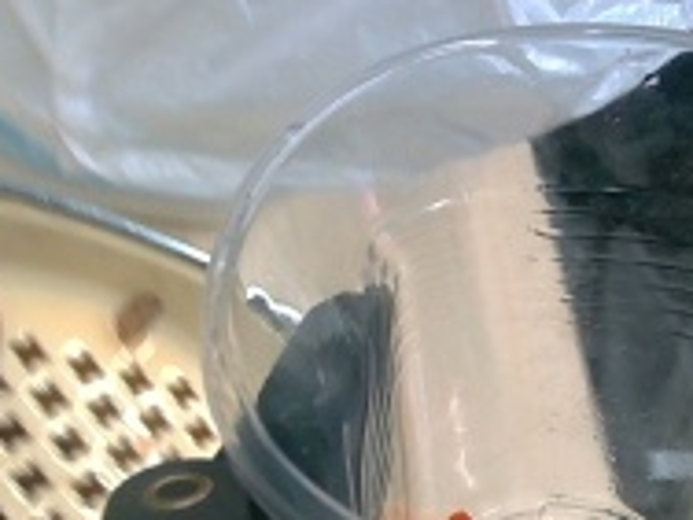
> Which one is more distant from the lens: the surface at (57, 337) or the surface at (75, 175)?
Looks like the surface at (75, 175).
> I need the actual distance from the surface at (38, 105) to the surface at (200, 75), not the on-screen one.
Close to 5.3cm.
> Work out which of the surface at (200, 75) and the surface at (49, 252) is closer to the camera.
I'd say the surface at (49, 252).
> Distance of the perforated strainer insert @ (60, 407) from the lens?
I'd estimate 19.3cm.
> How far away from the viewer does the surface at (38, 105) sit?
Depth: 25.2cm.
